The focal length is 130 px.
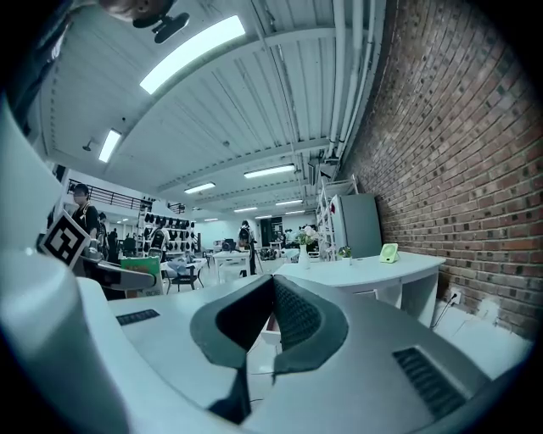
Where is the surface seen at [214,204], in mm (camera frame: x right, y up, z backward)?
(-2279, 330, -4865)

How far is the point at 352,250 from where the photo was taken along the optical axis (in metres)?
1.466

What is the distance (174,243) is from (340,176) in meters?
5.652

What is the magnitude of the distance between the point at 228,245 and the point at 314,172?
2696 mm

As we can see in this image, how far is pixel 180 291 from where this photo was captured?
205.9cm

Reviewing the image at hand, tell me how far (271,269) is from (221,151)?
3737 millimetres

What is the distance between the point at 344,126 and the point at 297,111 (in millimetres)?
772

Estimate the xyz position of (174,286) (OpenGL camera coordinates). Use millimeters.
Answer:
(-2124, -1627, -2177)

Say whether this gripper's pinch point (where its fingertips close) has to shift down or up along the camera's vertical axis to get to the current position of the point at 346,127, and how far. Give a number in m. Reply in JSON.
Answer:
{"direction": "up", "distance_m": 1.313}

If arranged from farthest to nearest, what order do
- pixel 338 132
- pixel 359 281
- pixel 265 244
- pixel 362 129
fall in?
pixel 265 244
pixel 338 132
pixel 362 129
pixel 359 281

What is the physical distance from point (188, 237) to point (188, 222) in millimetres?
610

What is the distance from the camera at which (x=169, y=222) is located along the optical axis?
3777 mm

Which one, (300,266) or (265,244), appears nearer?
(300,266)

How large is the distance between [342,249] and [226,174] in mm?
3502

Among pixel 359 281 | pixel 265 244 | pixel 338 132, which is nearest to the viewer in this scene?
pixel 359 281

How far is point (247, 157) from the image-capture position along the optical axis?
9.028 ft

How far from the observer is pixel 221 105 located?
4.988ft

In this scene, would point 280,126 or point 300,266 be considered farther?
point 280,126

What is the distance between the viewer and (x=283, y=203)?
4.737 meters

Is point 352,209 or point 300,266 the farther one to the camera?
point 352,209

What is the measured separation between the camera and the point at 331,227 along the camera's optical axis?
6.843 feet

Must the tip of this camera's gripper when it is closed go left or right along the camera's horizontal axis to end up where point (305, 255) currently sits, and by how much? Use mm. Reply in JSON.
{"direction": "right", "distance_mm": 289}

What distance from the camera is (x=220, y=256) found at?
1918mm

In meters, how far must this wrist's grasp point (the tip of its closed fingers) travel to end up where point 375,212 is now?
1.945

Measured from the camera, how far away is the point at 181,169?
9.898 ft

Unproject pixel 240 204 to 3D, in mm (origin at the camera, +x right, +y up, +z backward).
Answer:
(-1207, 325, -4944)

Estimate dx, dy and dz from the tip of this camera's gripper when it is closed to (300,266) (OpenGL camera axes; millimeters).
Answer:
(271, -428, -972)
